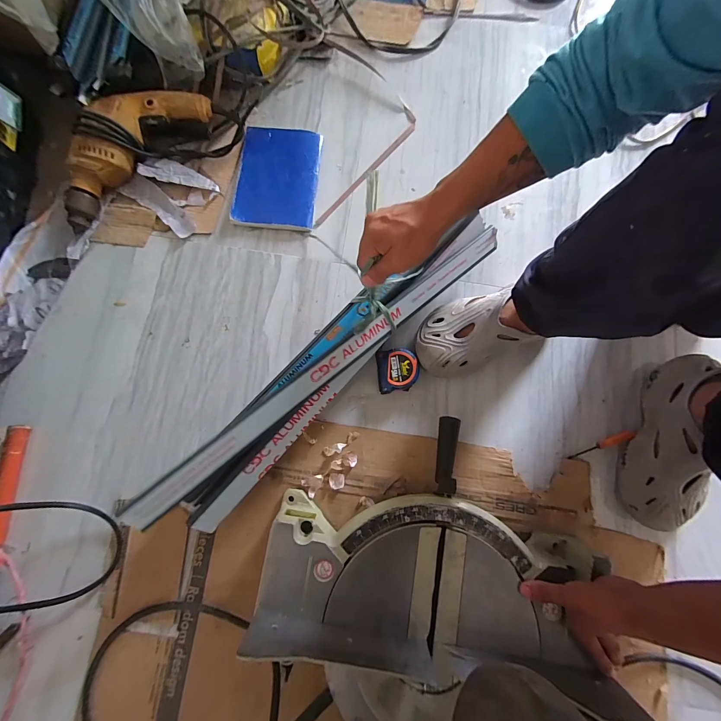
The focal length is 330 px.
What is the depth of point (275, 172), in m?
0.591
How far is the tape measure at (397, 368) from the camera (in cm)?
53.3
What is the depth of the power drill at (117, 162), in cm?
57.1
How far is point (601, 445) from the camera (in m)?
0.524
